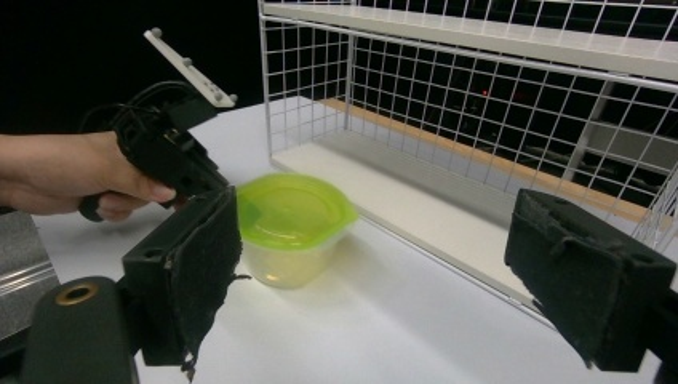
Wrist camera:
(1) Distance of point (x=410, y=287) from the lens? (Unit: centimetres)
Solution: Roughly 30.6 centimetres
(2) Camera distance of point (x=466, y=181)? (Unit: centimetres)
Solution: Roughly 44.5 centimetres
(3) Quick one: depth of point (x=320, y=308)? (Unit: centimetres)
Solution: Roughly 28.2 centimetres
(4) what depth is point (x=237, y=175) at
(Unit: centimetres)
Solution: Roughly 45.6 centimetres
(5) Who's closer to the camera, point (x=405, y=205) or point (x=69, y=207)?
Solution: Point (x=69, y=207)
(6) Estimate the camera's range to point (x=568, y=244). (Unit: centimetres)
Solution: Roughly 7.2 centimetres
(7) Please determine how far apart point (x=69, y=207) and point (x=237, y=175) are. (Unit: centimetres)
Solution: Roughly 18.8 centimetres
